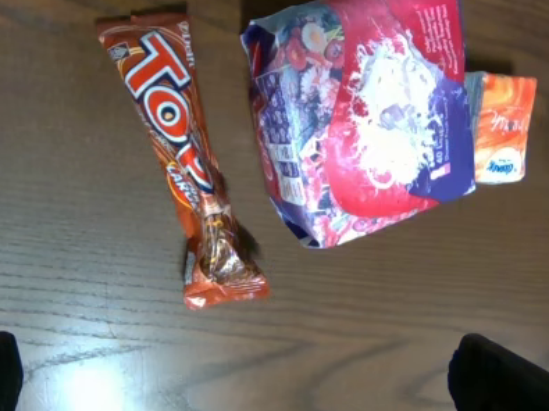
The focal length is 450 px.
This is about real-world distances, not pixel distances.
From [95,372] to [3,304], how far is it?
7.1 centimetres

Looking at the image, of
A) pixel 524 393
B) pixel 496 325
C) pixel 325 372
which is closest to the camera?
pixel 524 393

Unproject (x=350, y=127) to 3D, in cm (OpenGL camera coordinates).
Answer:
(3.9, 4.1, -23.8)

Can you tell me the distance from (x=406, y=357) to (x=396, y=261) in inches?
3.27

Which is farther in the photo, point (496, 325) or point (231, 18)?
point (496, 325)

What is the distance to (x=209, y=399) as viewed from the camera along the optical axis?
0.309m

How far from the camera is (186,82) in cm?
23.7

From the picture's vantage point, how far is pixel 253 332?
0.312m

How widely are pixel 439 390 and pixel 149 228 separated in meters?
0.283

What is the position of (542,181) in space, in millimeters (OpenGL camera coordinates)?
(219, 20, -389)

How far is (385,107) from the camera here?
240 mm

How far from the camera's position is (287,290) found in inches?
12.44

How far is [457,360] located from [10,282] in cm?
24.0

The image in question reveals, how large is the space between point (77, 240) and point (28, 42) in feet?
0.367

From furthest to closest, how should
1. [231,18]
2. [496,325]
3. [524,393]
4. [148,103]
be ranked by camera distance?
1. [496,325]
2. [231,18]
3. [148,103]
4. [524,393]

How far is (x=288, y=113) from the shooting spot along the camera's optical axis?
232 millimetres

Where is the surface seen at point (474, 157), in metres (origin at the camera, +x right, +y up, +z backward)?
(0.134, 0.033, -0.316)

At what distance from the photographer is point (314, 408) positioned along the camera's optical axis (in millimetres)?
345

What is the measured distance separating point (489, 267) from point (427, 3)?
0.755 ft

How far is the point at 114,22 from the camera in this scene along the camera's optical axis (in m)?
0.240

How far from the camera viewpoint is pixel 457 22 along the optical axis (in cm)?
25.8

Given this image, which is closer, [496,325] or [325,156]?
[325,156]

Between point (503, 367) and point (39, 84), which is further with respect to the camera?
point (39, 84)
